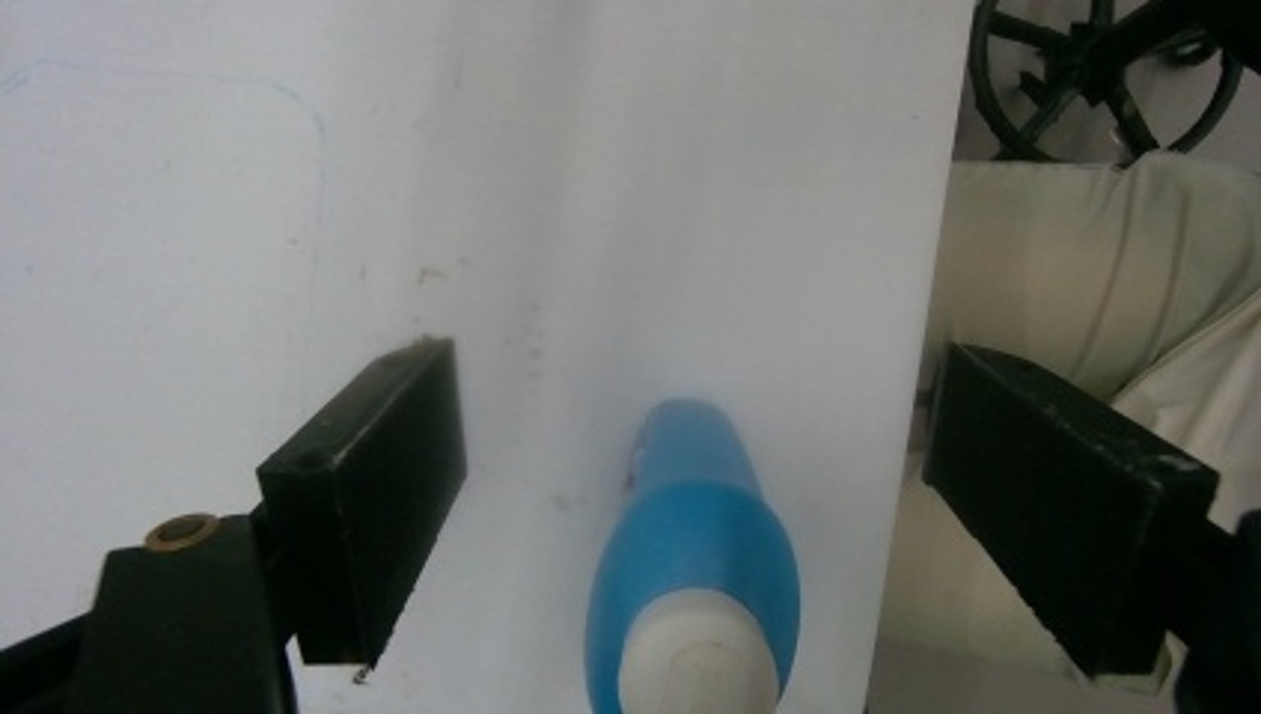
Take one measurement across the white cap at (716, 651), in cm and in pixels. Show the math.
Physical size ≈ 2.9 cm
Edges: (626, 651), (768, 651)
Size in pixels = 768 − 626 = 142 px
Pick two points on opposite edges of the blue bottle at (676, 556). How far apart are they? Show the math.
Physical size ≈ 4.6 cm
Edges: (605, 556), (792, 556)
Size in pixels = 792 − 605 = 187 px
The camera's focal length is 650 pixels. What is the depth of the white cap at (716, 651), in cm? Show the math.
Depth = focal length × physical size ÷ size in pixels = 650 × 2.9 ÷ 142 = 13.3 cm
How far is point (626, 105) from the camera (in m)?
0.306
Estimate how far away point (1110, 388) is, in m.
0.436
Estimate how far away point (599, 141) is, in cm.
30.7
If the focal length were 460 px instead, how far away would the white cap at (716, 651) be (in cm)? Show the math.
Depth = focal length × physical size ÷ size in pixels = 460 × 2.9 ÷ 142 = 9.4 cm
